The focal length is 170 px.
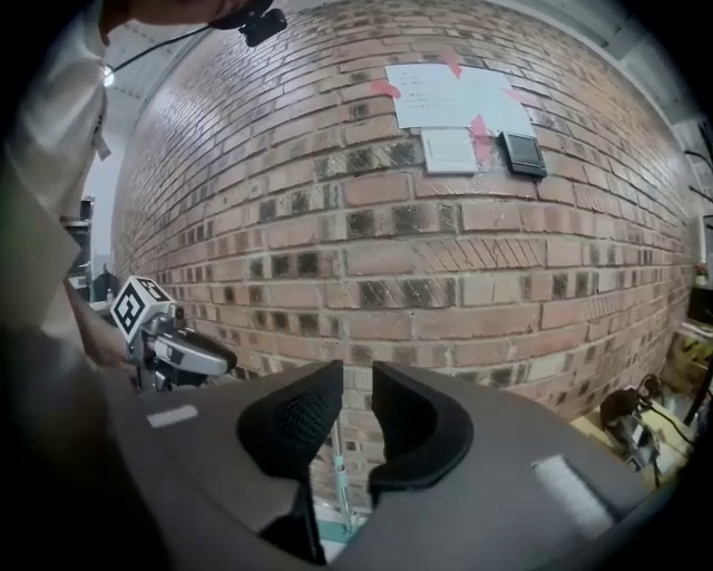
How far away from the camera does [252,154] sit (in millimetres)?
320

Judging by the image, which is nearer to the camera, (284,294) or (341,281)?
(341,281)

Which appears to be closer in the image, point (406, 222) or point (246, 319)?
point (406, 222)

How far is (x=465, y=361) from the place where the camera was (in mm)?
266

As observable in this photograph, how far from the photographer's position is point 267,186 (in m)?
0.318

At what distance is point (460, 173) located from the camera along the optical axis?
9.18 inches

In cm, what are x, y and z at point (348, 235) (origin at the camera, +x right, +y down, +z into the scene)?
(-1.6, -7.8, 29.0)

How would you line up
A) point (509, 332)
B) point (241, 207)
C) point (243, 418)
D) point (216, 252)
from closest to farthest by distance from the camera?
point (243, 418) → point (509, 332) → point (241, 207) → point (216, 252)

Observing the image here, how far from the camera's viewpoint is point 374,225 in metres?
0.278

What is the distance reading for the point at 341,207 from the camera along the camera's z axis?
28.8 cm

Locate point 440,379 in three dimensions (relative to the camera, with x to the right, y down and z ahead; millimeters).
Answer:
(42, 51, 73)

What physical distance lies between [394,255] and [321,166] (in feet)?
0.731

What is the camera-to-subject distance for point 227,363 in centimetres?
17.3

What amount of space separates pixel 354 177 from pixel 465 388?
0.321 m

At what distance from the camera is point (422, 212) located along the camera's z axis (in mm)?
257

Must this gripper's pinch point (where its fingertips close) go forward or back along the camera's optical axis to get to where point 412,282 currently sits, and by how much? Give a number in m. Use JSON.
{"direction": "forward", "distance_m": 0.168}

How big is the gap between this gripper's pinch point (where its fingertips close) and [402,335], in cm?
20.6

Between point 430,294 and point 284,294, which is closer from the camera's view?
point 430,294

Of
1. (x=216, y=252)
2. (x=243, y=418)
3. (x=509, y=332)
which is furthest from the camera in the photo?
(x=216, y=252)

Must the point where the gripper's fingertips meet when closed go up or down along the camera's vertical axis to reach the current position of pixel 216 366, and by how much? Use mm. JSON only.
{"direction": "down", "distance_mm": 57}

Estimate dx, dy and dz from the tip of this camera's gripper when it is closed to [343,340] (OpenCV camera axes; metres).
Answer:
(-0.020, 0.065, 0.209)

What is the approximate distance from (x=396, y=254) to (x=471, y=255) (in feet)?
0.420

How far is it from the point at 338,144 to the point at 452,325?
39.8 cm

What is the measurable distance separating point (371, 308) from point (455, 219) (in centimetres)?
20.9

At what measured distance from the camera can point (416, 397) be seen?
0.065 metres

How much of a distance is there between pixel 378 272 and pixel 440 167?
211 millimetres

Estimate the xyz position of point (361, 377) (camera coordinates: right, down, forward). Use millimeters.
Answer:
(8, 199, 316)
